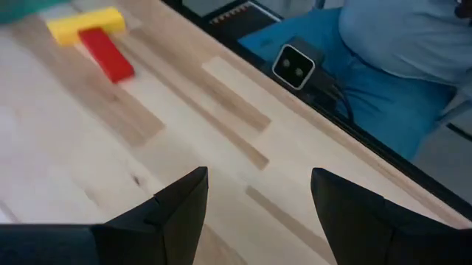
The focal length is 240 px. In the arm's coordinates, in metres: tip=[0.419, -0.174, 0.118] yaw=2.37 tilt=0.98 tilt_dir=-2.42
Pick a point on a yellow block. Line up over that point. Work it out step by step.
Yellow block: at (105, 18)
Where the gripper would land: (235, 234)
Gap right in the picture ≈ -0.161 m
Gap up in the picture ≈ 0.227 m
Picture right, in the arm's axes = (cos(yaw), sin(yaw)) = (cos(2.37), sin(2.37)) = (-0.717, 0.697)
Picture up, in the arm's axes = (-sin(yaw), cos(yaw)) = (-0.697, -0.717)
Move = gap right · picture right + gap up · picture up = -0.161 · (-0.717, 0.697) + 0.227 · (-0.697, -0.717) = (-0.043, -0.275) m
Target = tip + move = (0.419, -0.174) + (-0.043, -0.275) = (0.376, -0.449) m
Length of the move = √((-0.043)² + (-0.275)²) = 0.278 m
Lined up to begin with (within 0.02 m)? 0.278 ≥ 0.02, so no
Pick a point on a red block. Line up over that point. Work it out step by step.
Red block: at (119, 70)
Where the gripper would land: (235, 234)
Gap right in the picture ≈ -0.126 m
Gap up in the picture ≈ 0.150 m
Picture right, in the arm's axes = (cos(yaw), sin(yaw)) = (cos(2.37), sin(2.37)) = (-0.717, 0.697)
Picture up, in the arm's axes = (-sin(yaw), cos(yaw)) = (-0.697, -0.717)
Move = gap right · picture right + gap up · picture up = -0.126 · (-0.717, 0.697) + 0.150 · (-0.697, -0.717) = (-0.014, -0.195) m
Target = tip + move = (0.419, -0.174) + (-0.014, -0.195) = (0.405, -0.369) m
Length of the move = √((-0.014)² + (-0.195)²) = 0.196 m
Lined up to begin with (within 0.02 m)? 0.196 ≥ 0.02, so no
